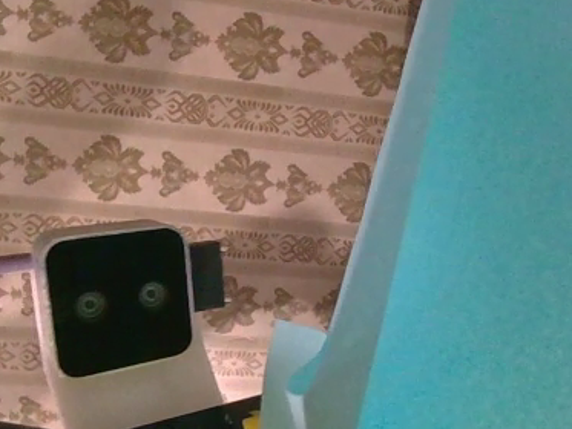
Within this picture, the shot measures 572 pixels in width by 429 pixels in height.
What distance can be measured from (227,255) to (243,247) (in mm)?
19

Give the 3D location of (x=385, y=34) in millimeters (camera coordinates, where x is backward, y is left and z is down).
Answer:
(-658, -109, -195)

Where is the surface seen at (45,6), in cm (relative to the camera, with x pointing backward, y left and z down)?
(-60.3, 23.2, -20.0)

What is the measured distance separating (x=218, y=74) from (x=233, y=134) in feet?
0.206

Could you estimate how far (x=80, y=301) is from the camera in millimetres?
182

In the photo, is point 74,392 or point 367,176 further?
point 367,176

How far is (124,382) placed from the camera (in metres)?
0.195

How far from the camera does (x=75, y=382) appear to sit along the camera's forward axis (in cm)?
18.6

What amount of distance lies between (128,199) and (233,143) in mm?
126

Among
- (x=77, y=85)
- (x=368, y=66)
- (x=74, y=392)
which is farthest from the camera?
(x=368, y=66)

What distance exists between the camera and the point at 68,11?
0.607 meters

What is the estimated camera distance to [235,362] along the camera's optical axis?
0.685m

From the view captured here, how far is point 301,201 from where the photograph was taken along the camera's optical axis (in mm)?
670

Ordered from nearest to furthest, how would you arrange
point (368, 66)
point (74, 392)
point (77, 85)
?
point (74, 392)
point (77, 85)
point (368, 66)

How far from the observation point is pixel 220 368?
0.683 meters

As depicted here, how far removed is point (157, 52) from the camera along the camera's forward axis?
24.60 inches

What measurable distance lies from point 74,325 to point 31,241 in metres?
0.490

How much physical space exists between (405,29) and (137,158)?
320 millimetres

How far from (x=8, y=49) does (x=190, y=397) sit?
1.695 feet

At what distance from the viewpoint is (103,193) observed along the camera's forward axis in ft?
2.085

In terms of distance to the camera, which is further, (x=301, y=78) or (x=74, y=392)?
(x=301, y=78)

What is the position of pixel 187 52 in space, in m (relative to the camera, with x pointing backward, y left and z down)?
(-0.630, 0.099, -0.164)
